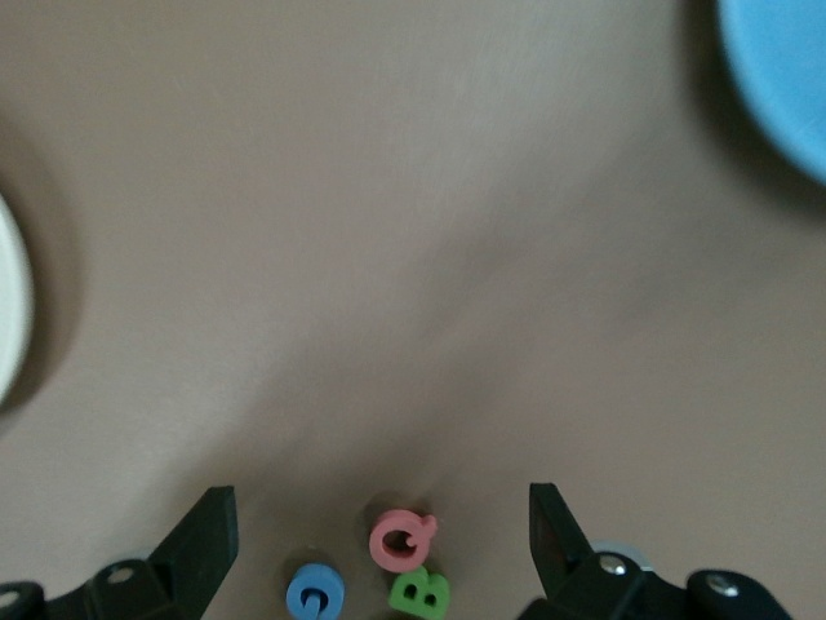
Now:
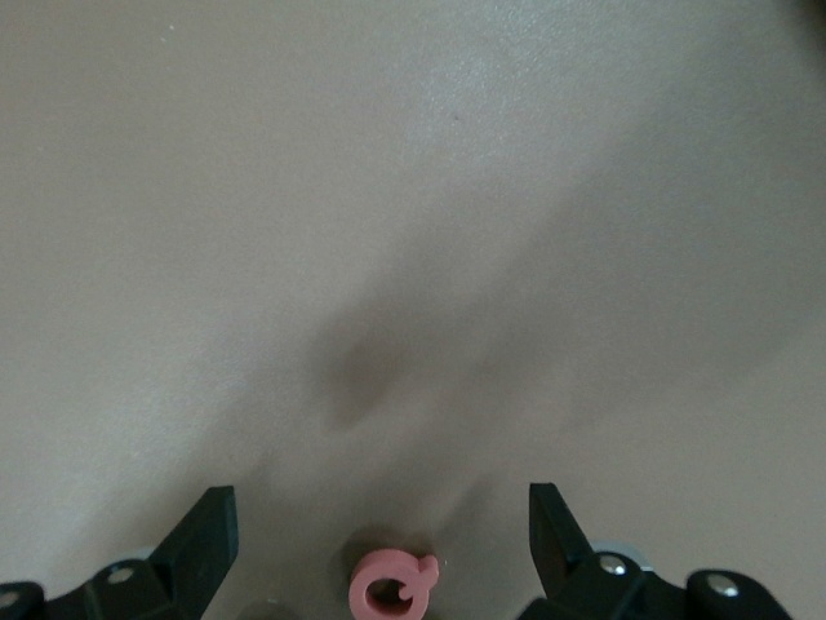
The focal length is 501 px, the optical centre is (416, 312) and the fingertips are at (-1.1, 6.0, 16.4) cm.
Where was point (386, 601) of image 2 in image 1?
[397, 547]
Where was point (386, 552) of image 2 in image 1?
[397, 511]
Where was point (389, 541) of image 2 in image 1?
[400, 503]
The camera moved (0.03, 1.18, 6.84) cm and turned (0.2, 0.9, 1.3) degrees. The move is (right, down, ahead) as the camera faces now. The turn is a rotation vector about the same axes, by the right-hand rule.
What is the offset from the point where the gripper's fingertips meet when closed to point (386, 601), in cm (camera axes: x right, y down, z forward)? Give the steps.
Same point in image 1: (397, 547)
Lens distortion: small
Without the rotation = (397, 547) rotated by (-0.2, -0.9, -1.3) degrees = (394, 550)
Disparity in y = 550 - 601 = -51 px
Pixels from centre = 550 - 312 = 238 px
Depth = (focal length * move down - pixels from centre * move ahead) / disparity = (501 * 1.18 - 238 * 6.84) / (-51) = (591.18 - 1627.92) / (-51) = -1036.74 / (-51) = 20.3 cm
Right of the camera = (x - centre x) * depth / focal length = (386 - 416) * 20.3 / 501 = -1.2 cm
Down from the camera = (y - centre y) * depth / focal length = (601 - 312) * 20.3 / 501 = 11.7 cm
Offset = (right, down, depth) - fingertips = (-1.2, 11.7, 20.3) - (-1.1, 6.0, 16.4) = (-0.1, 5.7, 3.9) cm
Between the fingers? no
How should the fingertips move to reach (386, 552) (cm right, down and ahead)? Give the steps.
Same point in image 1: (397, 511)
Lens distortion: small
Without the rotation = (397, 511) rotated by (-0.2, -0.9, -1.3) degrees = (394, 514)
Disparity in y = 514 - 552 = -38 px
Pixels from centre = 514 - 312 = 202 px
Depth = (focal length * move down - pixels from centre * move ahead) / disparity = (501 * 1.18 - 202 * 6.84) / (-38) = (591.18 - 1381.68) / (-38) = -790.5 / (-38) = 20.8 cm
Right of the camera = (x - centre x) * depth / focal length = (386 - 416) * 20.8 / 501 = -1.2 cm
Down from the camera = (y - centre y) * depth / focal length = (552 - 312) * 20.8 / 501 = 10.0 cm
Offset = (right, down, depth) - fingertips = (-1.2, 10.0, 20.8) - (-1.1, 6.0, 16.4) = (-0.1, 4.0, 4.4) cm
Between the fingers? no
